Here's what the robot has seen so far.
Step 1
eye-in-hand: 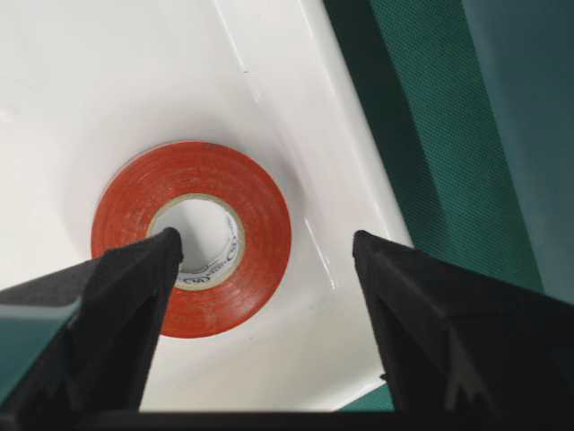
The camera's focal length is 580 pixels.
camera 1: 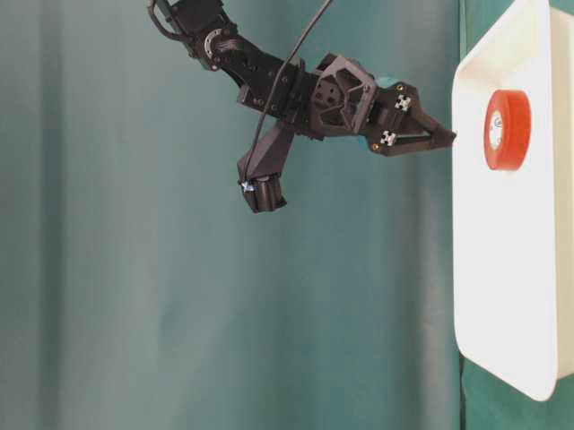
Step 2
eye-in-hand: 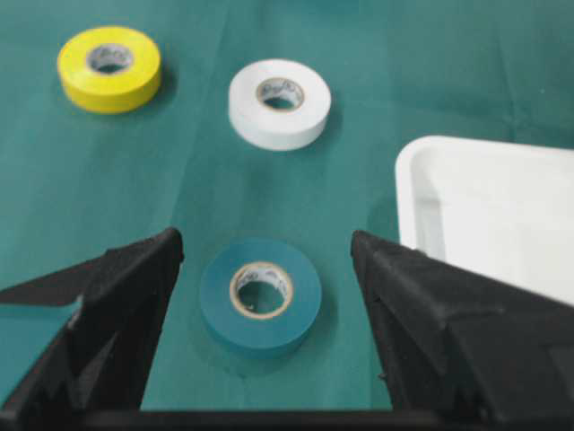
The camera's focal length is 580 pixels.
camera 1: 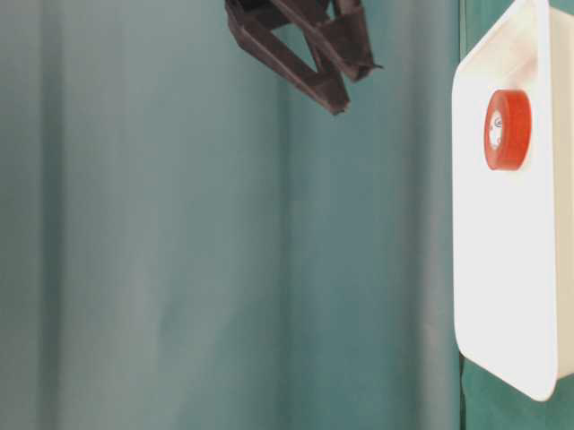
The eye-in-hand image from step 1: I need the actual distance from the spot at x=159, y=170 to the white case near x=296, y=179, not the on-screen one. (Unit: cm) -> Around 5.9 cm
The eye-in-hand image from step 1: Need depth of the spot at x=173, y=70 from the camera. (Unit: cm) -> Around 22.6 cm
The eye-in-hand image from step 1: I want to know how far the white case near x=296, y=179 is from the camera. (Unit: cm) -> Around 24.3 cm
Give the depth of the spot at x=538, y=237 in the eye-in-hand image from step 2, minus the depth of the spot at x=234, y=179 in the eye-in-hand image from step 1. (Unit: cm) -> 18.3 cm
